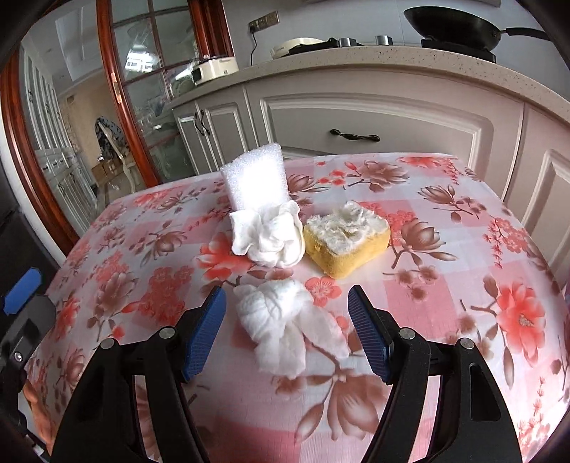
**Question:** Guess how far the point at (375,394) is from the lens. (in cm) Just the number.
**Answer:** 9.9

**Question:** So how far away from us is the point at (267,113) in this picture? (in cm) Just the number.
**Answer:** 60.3

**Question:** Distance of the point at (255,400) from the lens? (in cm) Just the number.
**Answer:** 10.9

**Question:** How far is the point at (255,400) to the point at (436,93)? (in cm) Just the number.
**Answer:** 48.7

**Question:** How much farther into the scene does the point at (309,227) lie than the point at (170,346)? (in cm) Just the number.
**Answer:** 10.9

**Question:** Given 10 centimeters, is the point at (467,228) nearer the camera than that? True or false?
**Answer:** False.

